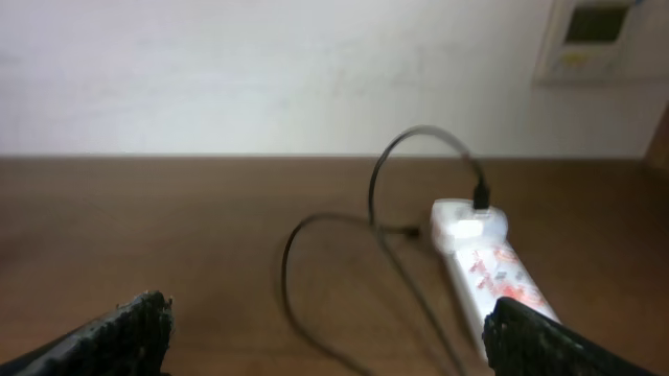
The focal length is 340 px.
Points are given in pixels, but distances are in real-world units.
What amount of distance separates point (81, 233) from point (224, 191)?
0.186 m

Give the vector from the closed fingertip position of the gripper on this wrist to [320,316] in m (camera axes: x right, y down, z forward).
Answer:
(-0.010, 0.084, 0.214)

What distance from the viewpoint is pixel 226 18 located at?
523mm

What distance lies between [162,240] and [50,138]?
41.0 cm

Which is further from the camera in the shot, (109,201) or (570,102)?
(570,102)

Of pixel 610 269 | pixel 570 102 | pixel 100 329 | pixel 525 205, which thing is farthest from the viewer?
pixel 570 102

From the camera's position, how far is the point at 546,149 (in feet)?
2.022

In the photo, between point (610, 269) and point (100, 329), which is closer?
point (100, 329)

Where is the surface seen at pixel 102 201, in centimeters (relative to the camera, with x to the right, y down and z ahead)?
(-33.5, 2.1, 49.4)

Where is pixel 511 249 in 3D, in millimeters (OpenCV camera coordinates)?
(209, 72, 391)

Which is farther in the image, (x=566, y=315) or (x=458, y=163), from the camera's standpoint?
(x=458, y=163)

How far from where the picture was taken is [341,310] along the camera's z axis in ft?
1.033

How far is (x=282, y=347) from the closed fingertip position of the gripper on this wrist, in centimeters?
21.6

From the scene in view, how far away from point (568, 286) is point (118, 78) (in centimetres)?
70.1

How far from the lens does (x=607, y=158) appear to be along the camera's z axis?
61.6cm

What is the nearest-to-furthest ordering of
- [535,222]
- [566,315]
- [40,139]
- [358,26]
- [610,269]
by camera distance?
1. [566,315]
2. [610,269]
3. [535,222]
4. [358,26]
5. [40,139]

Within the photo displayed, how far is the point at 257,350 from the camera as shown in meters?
0.279

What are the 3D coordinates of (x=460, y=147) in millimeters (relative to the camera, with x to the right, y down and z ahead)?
(235, -71, 617)

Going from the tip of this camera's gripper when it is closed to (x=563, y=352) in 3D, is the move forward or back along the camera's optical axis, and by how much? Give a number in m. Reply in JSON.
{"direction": "back", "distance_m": 0.029}

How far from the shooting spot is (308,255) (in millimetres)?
385

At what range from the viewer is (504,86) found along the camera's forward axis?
0.564 m

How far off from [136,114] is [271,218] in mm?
349

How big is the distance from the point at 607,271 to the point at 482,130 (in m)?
0.310

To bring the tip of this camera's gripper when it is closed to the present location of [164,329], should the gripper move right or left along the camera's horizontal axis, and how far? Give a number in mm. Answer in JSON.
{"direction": "left", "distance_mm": 46}

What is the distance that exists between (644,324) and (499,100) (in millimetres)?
386

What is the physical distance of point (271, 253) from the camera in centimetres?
38.9

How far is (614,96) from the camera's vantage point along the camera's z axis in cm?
56.8
